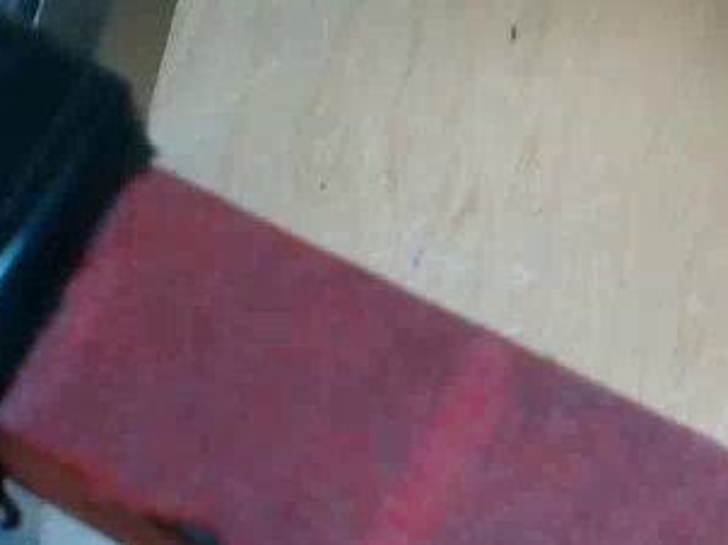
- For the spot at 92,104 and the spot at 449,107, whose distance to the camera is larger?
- The spot at 449,107 is farther.
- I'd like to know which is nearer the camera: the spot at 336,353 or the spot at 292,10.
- The closer one is the spot at 336,353.
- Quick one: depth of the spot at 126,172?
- It's roughly 8.9 cm from the lens.
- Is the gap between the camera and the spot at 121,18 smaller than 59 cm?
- yep
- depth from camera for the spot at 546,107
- It's roughly 31.3 cm from the lens.
